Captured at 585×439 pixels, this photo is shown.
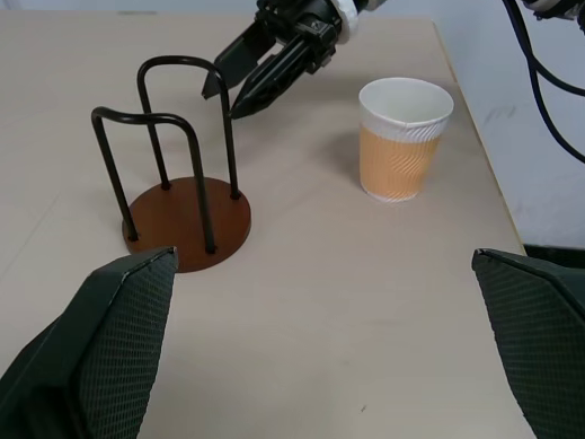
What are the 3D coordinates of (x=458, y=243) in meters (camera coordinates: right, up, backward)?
(0.126, -0.018, -0.341)

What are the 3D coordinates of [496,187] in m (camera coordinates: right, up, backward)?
(0.174, 0.027, -0.384)

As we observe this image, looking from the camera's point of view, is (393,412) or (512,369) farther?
(393,412)

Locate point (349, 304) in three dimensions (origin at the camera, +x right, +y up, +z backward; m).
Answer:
(0.039, -0.057, -0.301)

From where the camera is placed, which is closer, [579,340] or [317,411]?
[579,340]

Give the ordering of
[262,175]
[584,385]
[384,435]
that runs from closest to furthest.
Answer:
[584,385]
[384,435]
[262,175]

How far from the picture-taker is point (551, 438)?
7.5 centimetres

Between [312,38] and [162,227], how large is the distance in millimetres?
174

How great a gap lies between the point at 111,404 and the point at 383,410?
217mm

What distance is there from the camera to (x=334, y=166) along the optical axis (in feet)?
1.317

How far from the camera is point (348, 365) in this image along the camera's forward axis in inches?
10.65

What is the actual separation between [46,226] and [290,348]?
0.223 metres

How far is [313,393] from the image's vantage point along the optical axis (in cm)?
25.9

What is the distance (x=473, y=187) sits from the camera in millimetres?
384

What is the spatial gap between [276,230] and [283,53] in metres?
0.130

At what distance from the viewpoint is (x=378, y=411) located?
0.251m

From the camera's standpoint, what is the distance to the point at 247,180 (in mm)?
388

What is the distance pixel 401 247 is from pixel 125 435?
0.944 ft

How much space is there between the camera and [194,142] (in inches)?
10.24

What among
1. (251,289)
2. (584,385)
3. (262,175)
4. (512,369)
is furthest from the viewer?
(262,175)

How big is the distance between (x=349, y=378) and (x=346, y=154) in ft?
0.707

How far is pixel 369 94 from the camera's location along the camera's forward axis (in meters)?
0.345

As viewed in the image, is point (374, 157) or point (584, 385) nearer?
point (584, 385)
